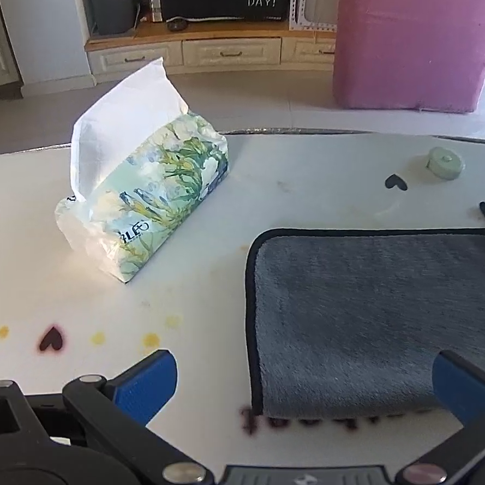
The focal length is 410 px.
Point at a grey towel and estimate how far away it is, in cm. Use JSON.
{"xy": [393, 315], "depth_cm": 35.6}
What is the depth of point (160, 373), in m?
0.127
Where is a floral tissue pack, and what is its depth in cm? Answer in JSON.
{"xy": [147, 201], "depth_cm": 33.7}
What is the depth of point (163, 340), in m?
0.333
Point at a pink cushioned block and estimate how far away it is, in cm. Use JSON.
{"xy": [415, 31], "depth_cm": 149.6}
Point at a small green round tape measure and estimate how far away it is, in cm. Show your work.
Pixel: (445, 163)
Opposite edges: (428, 151), (459, 175)
Span in pixels = √((459 − 428)² + (175 − 151)²) = 39 px
True span ≈ 4.9 cm
Distance = focal length × true span ÷ span in pixels = 410 × 4.9 ÷ 39 = 51.5 cm
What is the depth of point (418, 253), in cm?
39.8
